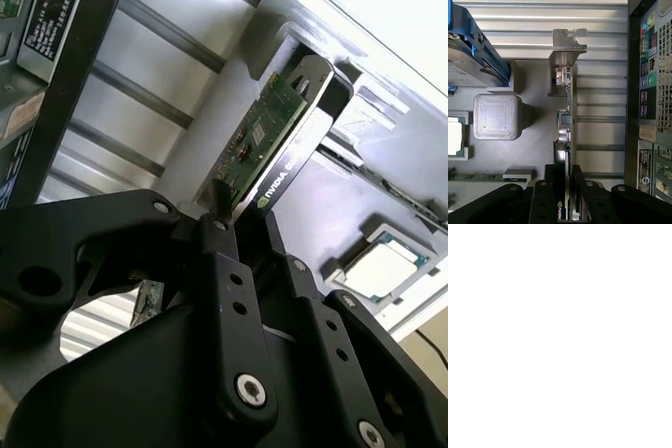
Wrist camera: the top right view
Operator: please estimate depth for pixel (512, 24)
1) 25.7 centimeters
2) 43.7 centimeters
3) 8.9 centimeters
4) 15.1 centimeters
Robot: 1
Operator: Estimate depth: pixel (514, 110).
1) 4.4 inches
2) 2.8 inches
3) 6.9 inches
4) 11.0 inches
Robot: 1
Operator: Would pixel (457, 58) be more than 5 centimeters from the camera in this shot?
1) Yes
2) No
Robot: 1
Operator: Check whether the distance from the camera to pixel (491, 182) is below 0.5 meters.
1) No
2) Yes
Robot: 2
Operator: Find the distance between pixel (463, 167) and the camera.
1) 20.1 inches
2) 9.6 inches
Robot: 2
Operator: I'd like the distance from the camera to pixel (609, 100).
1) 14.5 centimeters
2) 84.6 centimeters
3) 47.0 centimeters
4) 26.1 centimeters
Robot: 4
